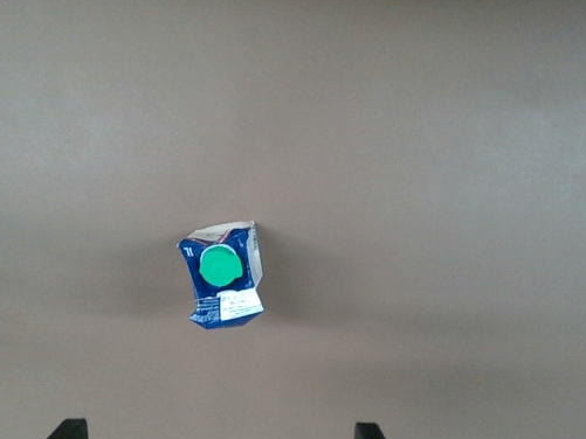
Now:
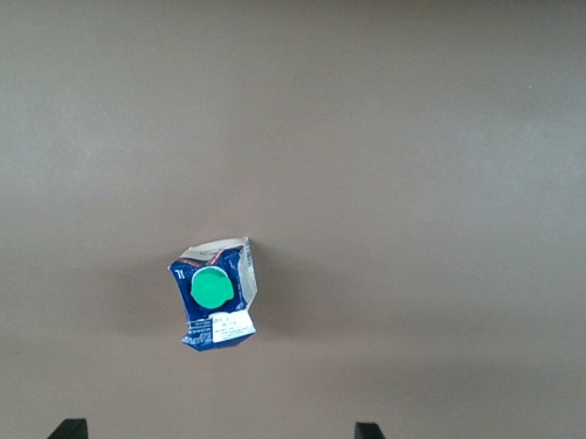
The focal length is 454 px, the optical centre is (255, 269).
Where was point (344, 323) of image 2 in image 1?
[349, 309]
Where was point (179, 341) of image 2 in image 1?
[186, 320]
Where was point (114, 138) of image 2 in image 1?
[121, 119]
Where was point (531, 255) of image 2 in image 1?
[537, 243]
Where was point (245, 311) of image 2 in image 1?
[253, 289]
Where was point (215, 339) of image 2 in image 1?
[223, 317]
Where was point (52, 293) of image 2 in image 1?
[57, 274]
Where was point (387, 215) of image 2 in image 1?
[394, 201]
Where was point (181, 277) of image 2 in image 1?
[190, 254]
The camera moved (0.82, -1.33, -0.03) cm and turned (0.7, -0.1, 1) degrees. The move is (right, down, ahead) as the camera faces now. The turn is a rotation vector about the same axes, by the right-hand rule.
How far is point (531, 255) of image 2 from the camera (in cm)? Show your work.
Match in image 1: (537, 243)
Lens distortion: small
Corrected for the turn = (537, 243) rotated by (-0.7, 0.1, -1) degrees = (537, 244)
Disparity in y = 244 − 255 = -11 px
Pixels from centre = 244 − 269 = -25 px
Depth = (focal length × move down − pixels from centre × move ahead) / disparity = (454 × (-1.33) − (-25) × (-0.03)) / (-11) = (-603.82 − 0.75) / (-11) = -604.57 / (-11) = 55.0 cm
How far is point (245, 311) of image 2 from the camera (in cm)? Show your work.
Match in image 1: (253, 289)
Lens distortion: small
Corrected for the turn = (253, 289) rotated by (-0.7, 0.1, -1) degrees = (254, 295)
Disparity in y = 295 − 311 = -16 px
Pixels from centre = 295 − 269 = 26 px
Depth = (focal length × move down − pixels from centre × move ahead) / disparity = (454 × (-1.33) − 26 × (-0.03)) / (-16) = (-603.82 − (-0.78)) / (-16) = -603.04 / (-16) = 37.7 cm
